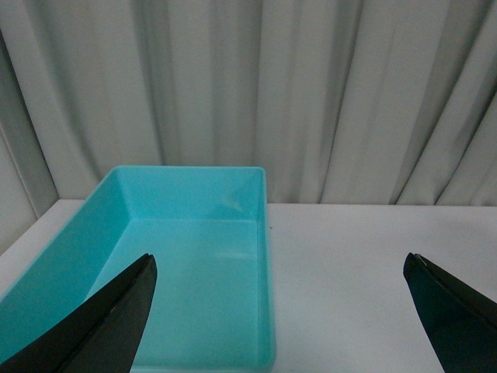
distance, fingertips to the turquoise bin at (268, 256): 8.7 inches.
